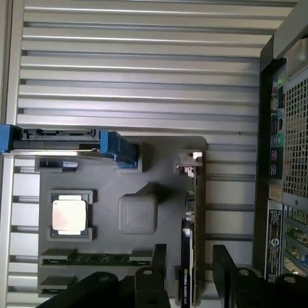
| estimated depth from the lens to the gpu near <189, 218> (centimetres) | 26 |
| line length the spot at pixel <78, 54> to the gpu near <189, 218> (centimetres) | 26 |
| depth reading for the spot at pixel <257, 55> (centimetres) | 33 |
